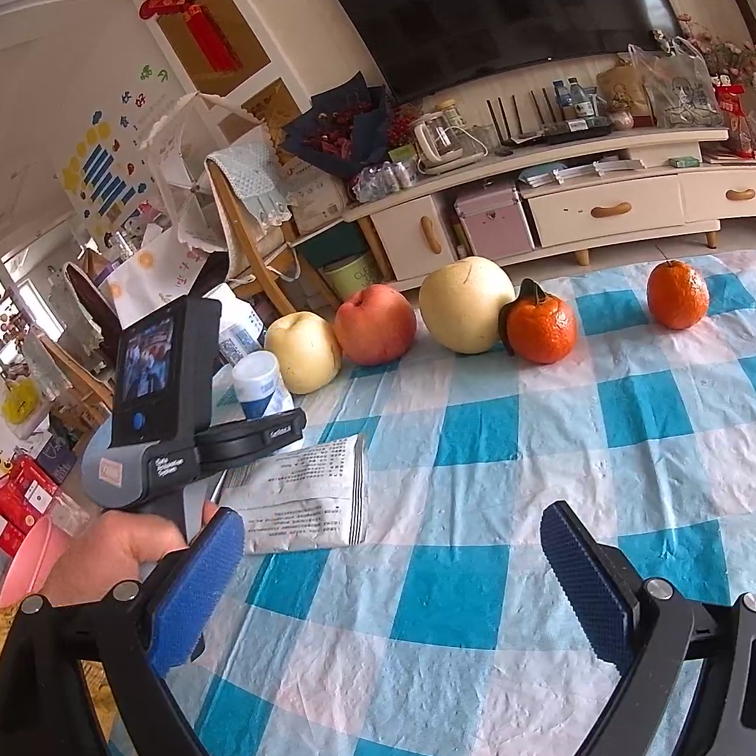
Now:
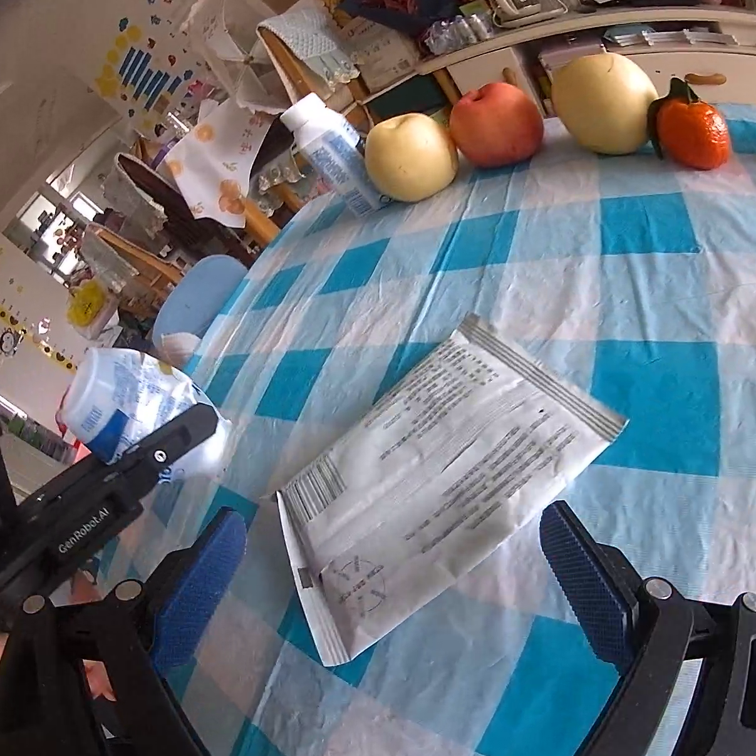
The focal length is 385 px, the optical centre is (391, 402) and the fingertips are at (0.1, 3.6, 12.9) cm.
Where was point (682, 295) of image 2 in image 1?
[490, 503]
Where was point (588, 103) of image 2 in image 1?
[444, 313]
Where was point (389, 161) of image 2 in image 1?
[280, 361]
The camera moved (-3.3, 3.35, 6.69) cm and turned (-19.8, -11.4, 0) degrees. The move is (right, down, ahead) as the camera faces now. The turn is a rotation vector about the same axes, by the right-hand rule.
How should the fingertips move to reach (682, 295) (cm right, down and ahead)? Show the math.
Match in image 1: (490, 503)
Lens distortion: too large to triangulate
Estimated depth ≈ 13.0 cm
Right of the camera ≈ 13.0 cm
Down from the camera ≈ -4.7 cm
Offset = (right, down, depth) - fingertips = (13.0, -4.7, 13.0) - (0.1, 3.6, 12.9) = (12.9, -8.3, 0.1) cm
Between the fingers? no
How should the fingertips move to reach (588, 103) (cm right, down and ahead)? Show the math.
Match in image 1: (444, 313)
Lens distortion: too large to triangulate
Estimated depth ≈ 16.7 cm
Right of the camera ≈ 12.8 cm
Down from the camera ≈ -19.4 cm
Offset = (right, down, depth) - fingertips = (12.8, -19.4, 16.7) - (0.1, 3.6, 12.9) = (12.7, -23.0, 3.8) cm
Between the fingers? no
